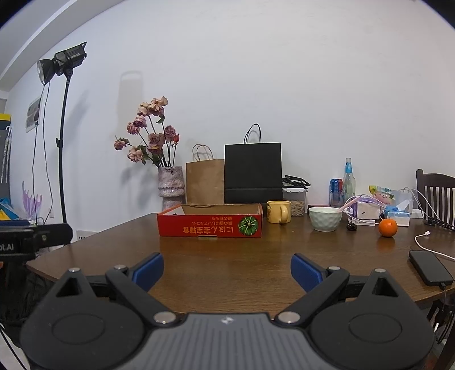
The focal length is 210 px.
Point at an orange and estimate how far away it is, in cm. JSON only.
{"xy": [387, 226], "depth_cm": 50.6}
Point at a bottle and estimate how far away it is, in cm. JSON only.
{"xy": [348, 180], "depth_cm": 88.9}
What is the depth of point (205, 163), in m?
1.011
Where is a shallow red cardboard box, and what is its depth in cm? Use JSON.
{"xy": [223, 220], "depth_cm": 62.3}
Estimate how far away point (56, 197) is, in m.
1.340
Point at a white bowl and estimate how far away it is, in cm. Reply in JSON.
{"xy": [326, 219], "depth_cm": 61.6}
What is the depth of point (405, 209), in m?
0.602
